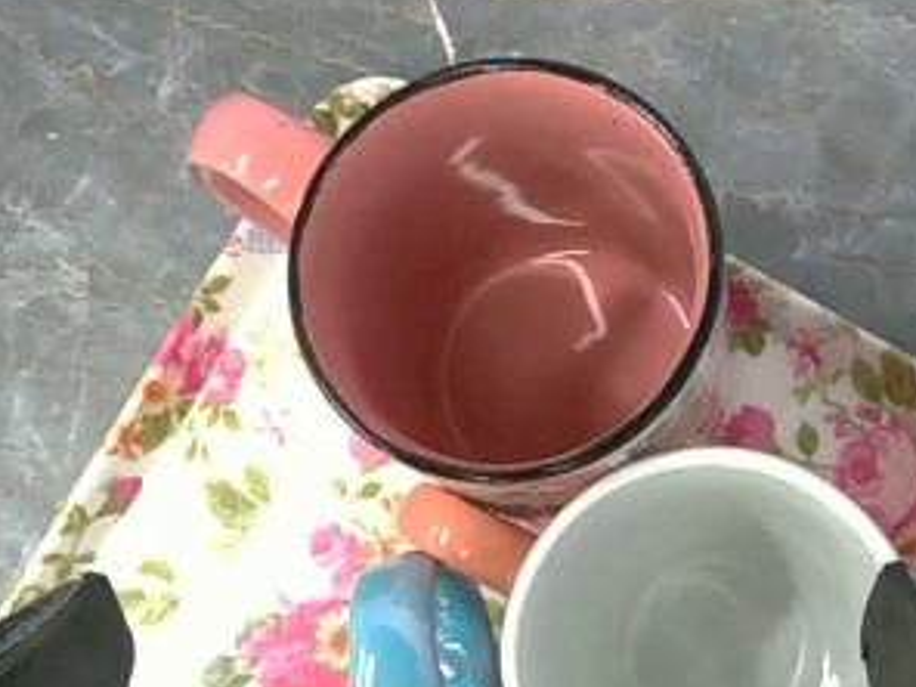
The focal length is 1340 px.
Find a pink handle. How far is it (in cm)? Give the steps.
Position in the image: (255, 156)
Opposite edges: (231, 205), (280, 108)
Size in the image = √((280 - 231)² + (205 - 108)²) = 109 px
Physical size ≈ 2.4 cm
Depth = focal length × physical size / size in the image = 1340 × 2.4 / 109 = 29.5 cm
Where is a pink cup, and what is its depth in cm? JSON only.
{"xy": [499, 233], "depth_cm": 35.3}
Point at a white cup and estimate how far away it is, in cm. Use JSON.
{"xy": [691, 583], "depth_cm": 35.4}
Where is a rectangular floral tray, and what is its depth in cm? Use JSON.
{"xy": [227, 515], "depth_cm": 39.3}
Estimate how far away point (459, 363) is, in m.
0.374
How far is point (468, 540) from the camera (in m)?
0.291
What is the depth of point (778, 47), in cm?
38.5
